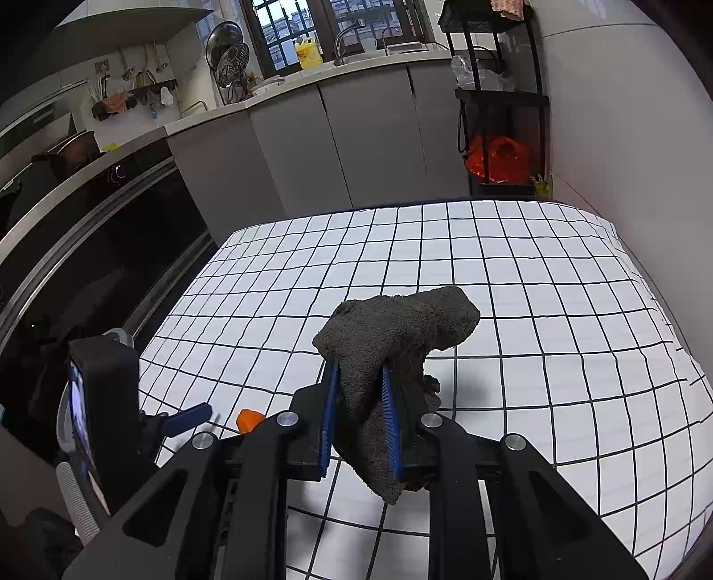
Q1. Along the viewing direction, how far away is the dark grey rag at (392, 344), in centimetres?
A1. 11.5 cm or so.

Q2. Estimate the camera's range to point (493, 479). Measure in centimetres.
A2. That's 6.2 cm.

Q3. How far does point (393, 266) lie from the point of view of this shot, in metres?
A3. Approximately 0.327 m.

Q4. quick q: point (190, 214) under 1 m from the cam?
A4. Yes

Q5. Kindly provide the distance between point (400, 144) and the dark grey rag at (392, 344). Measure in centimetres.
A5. approx 108.4 cm

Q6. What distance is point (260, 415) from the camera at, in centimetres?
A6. Roughly 20.3 cm.

